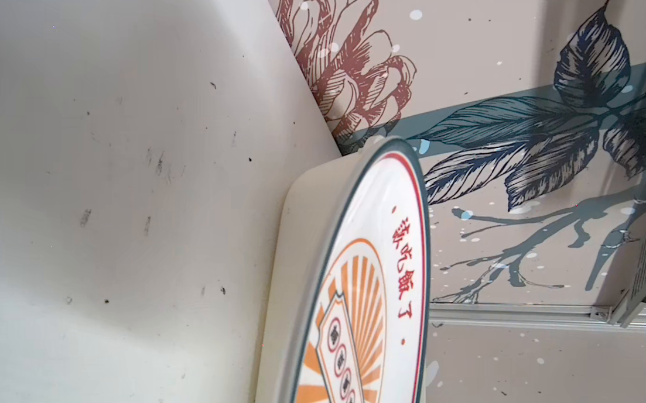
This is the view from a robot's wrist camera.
Can you tell me whether pixel (420,352) or pixel (527,131) is closer to the camera?
pixel (420,352)
Does pixel (195,180) appear deeper in the image than pixel (6,365)? Answer yes or no.
yes
Say which is more distant from the camera: pixel (588,57) or pixel (187,374).
pixel (588,57)
Along the viewing direction, how far away is pixel (348,374)? Spell it out.
seventeen centimetres
what is distance between pixel (588,57) and pixel (420,352)
Spell it out.
thirty-six centimetres
